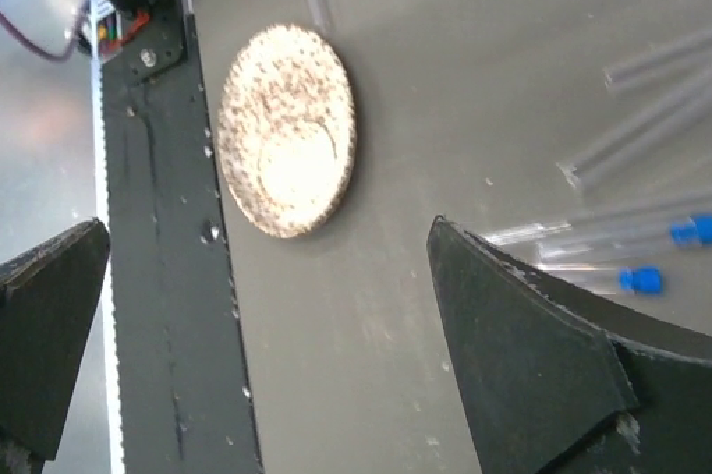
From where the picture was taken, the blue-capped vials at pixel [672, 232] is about 10.8 in away.
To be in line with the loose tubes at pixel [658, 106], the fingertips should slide 8.3 in to the right.
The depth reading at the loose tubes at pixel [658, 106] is 11.6 in.
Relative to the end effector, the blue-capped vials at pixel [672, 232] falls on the right.
